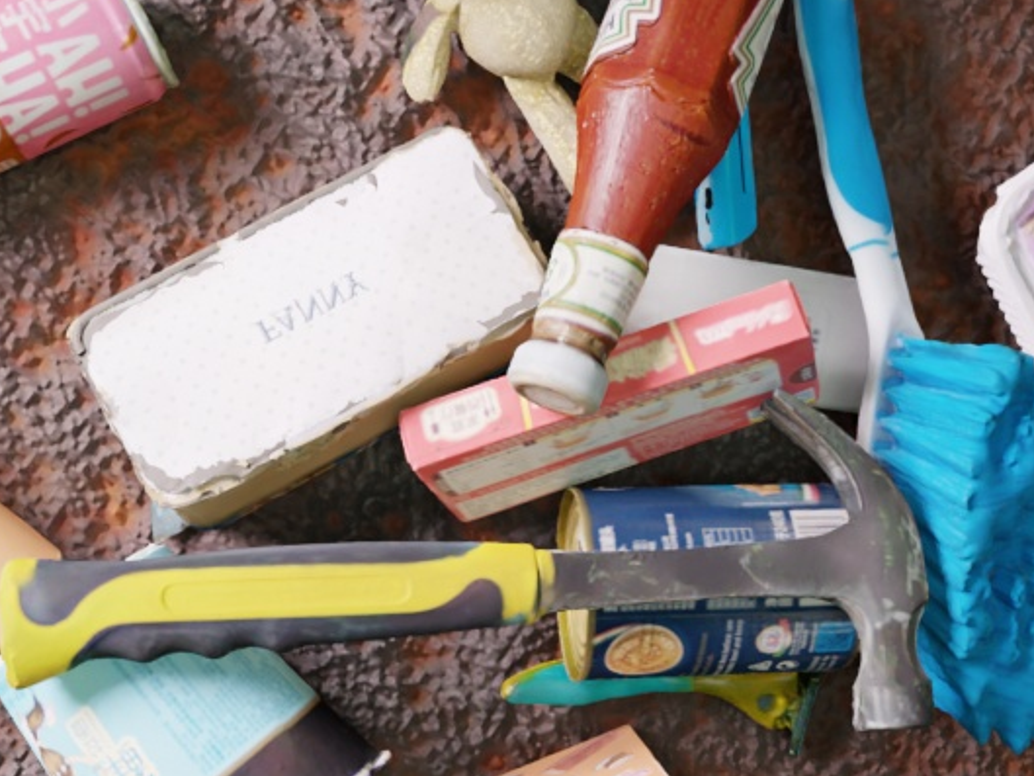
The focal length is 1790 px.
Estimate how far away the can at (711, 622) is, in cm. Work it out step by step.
Opposite edges: (558, 637), (853, 628)
True size across the line of sight: about 11.6 cm
Size in the image = sqrt((853 - 558)^2 + (637 - 628)^2) = 295 px
Distance from the camera = focal length * true size / size in the image = 1790 * 11.6 / 295 = 70.4 cm
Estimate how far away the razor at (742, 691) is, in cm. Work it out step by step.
Opposite edges: (512, 675), (808, 726)
True size across the line of sight: about 12.1 cm
Size in the image = sqrt((808 - 512)^2 + (726 - 675)^2) = 300 px
Distance from the camera = focal length * true size / size in the image = 1790 * 12.1 / 300 = 72.2 cm
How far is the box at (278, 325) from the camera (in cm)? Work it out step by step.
Opposite edges: (114, 434), (521, 212)
True size across the line of sight: about 17.3 cm
Size in the image = sqrt((521 - 114)^2 + (434 - 212)^2) = 464 px
Distance from the camera = focal length * true size / size in the image = 1790 * 17.3 / 464 = 66.7 cm
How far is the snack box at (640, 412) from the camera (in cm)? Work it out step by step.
Opposite edges: (414, 473), (813, 337)
True size across the line of sight: about 15.9 cm
Size in the image = sqrt((813 - 414)^2 + (473 - 337)^2) = 422 px
Distance from the camera = focal length * true size / size in the image = 1790 * 15.9 / 422 = 67.4 cm
